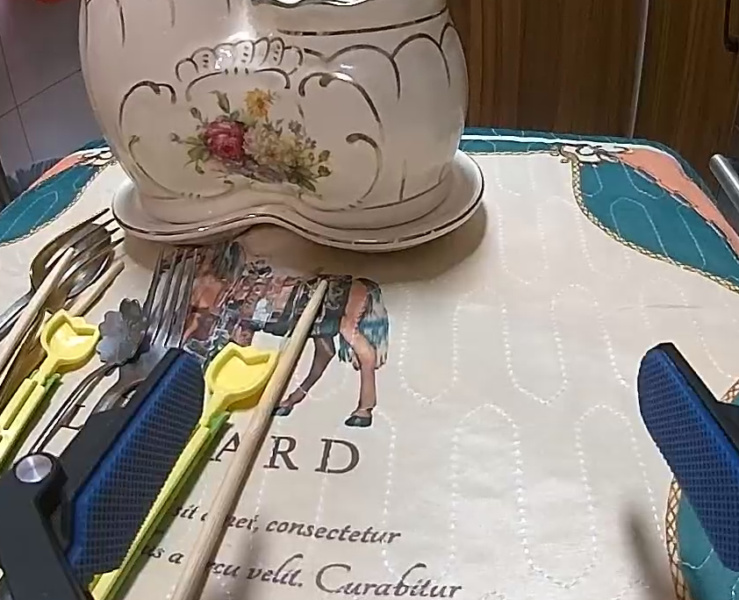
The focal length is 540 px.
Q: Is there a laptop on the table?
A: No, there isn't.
Q: I need the actual distance from the chopstick seen at [247, 453] to the patterned mat seen at [510, 419], not the on-screen one. [m]
A: 0.084
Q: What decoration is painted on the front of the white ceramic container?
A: A bunch of flowers with scrollwork
Q: what is distance of the chopstick seen at [247, 453] to the camera
[m]
A: 0.166
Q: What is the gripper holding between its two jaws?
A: Nothing; its jaws are open
Q: dist the yellow utensil seen at [233, 377] to the surface at [114, 519] (m)?
A: 0.117
